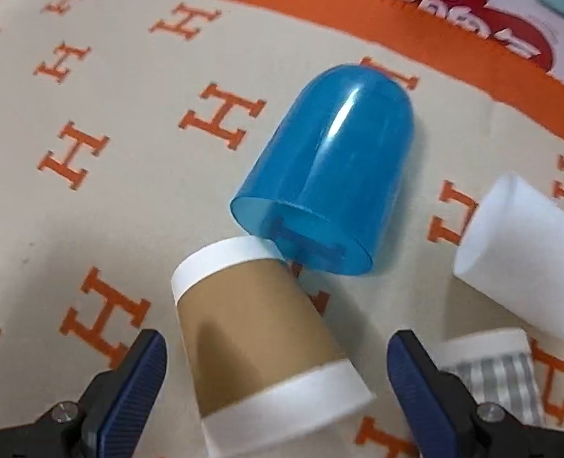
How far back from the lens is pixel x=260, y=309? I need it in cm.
13.8 centimeters.

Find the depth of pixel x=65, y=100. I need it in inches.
10.0 inches.

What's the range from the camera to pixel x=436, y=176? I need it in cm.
22.6 centimeters.

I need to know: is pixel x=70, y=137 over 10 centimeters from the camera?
Yes.

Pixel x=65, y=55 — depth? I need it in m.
0.276 meters.

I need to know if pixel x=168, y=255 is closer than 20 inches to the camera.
Yes.

